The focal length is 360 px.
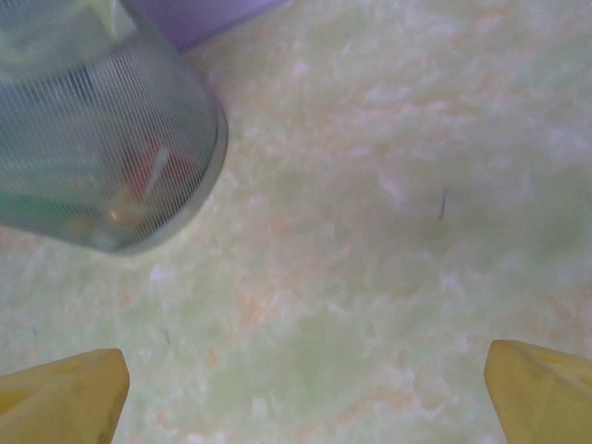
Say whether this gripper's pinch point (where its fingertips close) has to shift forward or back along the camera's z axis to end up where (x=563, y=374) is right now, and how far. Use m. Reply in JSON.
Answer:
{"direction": "back", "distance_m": 0.023}

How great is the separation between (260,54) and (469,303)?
337 mm

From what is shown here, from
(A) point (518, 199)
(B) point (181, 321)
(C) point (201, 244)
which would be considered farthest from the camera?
(C) point (201, 244)

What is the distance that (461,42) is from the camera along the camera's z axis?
299 mm

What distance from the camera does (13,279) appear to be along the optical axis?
1.452 ft

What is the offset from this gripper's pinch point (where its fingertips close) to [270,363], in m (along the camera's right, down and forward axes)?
(-0.022, 0.067, 0.171)

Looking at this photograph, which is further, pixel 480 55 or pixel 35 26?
pixel 480 55

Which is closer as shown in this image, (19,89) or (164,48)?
(19,89)

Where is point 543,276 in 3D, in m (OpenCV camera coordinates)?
(0.146, 0.032, 0.213)

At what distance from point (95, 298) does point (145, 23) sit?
0.266 m

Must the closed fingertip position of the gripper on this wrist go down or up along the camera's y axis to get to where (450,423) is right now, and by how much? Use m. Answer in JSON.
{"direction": "down", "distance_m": 0.079}

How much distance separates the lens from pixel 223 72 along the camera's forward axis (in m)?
0.421

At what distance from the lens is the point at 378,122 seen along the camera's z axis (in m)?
0.303

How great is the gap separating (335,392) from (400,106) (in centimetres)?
22.7

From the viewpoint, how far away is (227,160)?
36.2 cm

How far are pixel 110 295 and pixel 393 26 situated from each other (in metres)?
0.381

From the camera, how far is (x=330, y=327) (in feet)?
0.837

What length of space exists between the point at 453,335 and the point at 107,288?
1.067ft

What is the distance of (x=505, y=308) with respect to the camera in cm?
21.5

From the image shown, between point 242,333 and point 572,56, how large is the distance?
0.317 m

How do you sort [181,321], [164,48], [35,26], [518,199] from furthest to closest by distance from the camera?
[181,321] → [164,48] → [518,199] → [35,26]

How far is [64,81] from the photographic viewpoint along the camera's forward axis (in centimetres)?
21.3

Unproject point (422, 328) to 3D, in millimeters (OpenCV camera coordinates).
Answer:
(79, 68, 230)

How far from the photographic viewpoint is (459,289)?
0.230 m

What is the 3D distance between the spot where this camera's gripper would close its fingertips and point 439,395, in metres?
0.159

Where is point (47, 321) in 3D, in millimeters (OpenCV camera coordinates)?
(-272, 107, 386)
